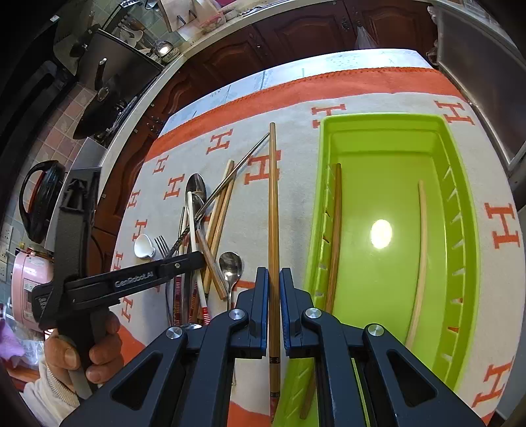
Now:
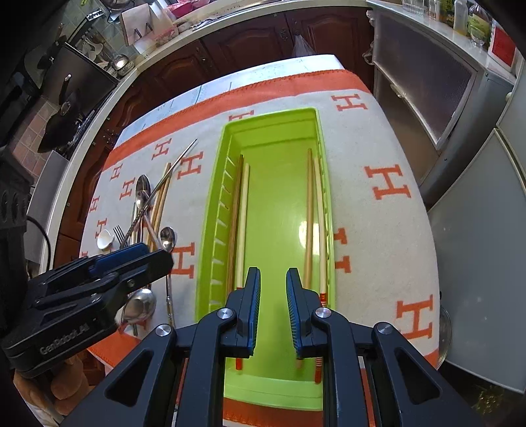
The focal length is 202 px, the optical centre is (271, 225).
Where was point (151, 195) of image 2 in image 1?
[207, 201]
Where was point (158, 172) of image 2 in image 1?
[216, 171]
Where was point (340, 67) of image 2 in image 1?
[430, 67]
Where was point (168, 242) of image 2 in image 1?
[232, 273]
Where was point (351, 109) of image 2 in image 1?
[460, 122]
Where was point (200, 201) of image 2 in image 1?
[280, 221]
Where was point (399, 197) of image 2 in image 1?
[513, 247]
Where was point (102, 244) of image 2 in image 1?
[141, 252]
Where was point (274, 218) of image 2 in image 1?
[390, 263]
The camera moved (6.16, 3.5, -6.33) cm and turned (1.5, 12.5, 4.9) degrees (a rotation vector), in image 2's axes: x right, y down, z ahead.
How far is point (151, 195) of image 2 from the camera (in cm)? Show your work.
In image 1: (207, 201)
Lens distortion: too large to triangulate
Estimated depth ~ 28.1 cm
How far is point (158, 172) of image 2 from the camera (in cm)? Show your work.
In image 1: (216, 171)
Lens distortion: too large to triangulate
Estimated depth ~ 31.1 cm
